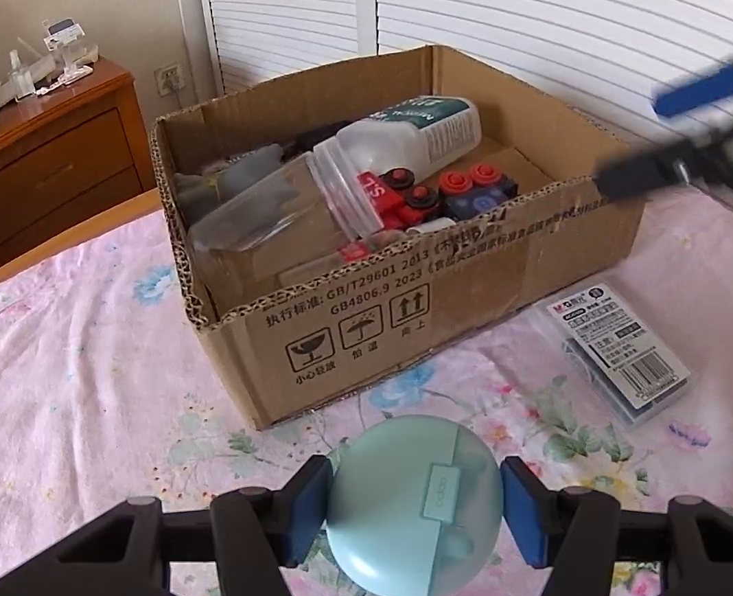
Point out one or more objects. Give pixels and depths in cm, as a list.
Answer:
- cardboard box (423, 311): 23.3 cm
- pale turquoise earbud case (415, 513): 12.5 cm
- plastic refill box (625, 356): 24.0 cm
- floral bedsheet (79, 400): 25.8 cm

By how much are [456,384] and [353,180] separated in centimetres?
11.0

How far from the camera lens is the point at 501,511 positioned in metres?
0.131

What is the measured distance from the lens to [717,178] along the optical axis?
0.410 ft

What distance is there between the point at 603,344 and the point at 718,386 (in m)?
0.073

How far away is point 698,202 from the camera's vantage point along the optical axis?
342 mm

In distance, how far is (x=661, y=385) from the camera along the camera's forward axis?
0.225 meters

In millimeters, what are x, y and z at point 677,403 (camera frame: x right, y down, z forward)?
(159, 52, 224)

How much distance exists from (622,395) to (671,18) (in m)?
0.428

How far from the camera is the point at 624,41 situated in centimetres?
46.1

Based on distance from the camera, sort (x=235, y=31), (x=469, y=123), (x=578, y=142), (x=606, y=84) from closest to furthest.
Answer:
(x=578, y=142) → (x=469, y=123) → (x=606, y=84) → (x=235, y=31)

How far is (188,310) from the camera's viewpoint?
19.0 centimetres

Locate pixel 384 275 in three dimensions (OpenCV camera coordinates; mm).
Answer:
(7, -9, 206)

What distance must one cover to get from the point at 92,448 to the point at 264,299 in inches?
5.52

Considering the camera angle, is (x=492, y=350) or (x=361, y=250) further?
(x=492, y=350)

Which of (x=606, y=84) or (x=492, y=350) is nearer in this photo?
(x=492, y=350)

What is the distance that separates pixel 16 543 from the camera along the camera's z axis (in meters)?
0.195

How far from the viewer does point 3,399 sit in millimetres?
261
